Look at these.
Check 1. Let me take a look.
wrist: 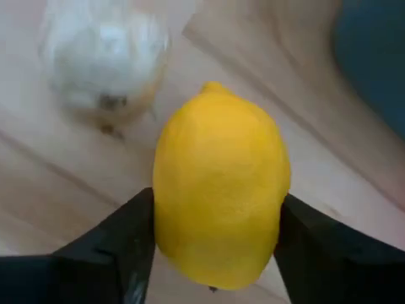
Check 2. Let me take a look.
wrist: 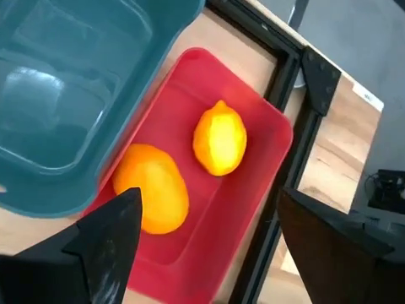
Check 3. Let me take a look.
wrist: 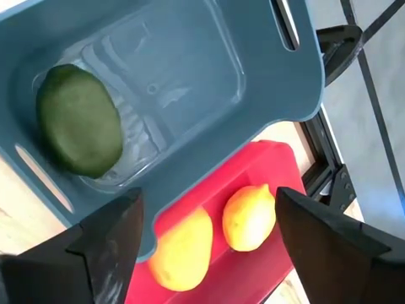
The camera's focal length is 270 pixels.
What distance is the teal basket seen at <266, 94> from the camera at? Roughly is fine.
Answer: ~0.25 m
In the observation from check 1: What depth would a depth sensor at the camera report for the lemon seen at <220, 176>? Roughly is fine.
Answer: ~0.08 m
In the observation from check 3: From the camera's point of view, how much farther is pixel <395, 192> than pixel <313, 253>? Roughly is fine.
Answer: ~2.26 m
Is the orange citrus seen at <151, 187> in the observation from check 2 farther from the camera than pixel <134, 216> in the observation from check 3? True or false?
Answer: true
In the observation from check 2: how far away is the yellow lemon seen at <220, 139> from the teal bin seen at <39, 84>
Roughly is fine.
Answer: ~0.16 m
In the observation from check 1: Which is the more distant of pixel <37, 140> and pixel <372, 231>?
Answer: pixel <372, 231>
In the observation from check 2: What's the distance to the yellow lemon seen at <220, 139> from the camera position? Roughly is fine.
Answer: ~0.25 m
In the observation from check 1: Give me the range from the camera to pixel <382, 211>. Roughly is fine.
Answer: ~0.16 m
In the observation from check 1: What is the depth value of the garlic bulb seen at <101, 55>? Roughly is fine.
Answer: ~0.08 m
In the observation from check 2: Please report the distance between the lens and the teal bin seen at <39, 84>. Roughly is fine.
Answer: ~0.22 m
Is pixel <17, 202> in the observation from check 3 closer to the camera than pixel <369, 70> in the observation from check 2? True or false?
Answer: true
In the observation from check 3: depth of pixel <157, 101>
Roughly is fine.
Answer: ~0.23 m
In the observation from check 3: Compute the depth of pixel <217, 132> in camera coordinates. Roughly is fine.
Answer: ~0.25 m
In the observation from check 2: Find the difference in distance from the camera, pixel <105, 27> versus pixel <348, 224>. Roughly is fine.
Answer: ~0.16 m
